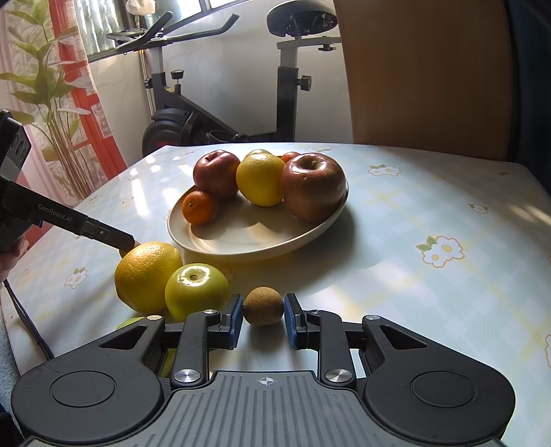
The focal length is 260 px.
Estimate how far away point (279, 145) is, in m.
0.475
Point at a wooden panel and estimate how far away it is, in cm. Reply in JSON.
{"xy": [423, 75], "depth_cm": 30.2}
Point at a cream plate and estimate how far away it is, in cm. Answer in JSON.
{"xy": [248, 240], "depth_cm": 25.0}
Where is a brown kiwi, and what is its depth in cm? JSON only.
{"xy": [263, 305], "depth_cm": 13.9}
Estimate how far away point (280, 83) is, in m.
0.721
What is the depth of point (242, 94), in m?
1.085
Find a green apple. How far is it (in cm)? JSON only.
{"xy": [196, 291], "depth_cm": 16.3}
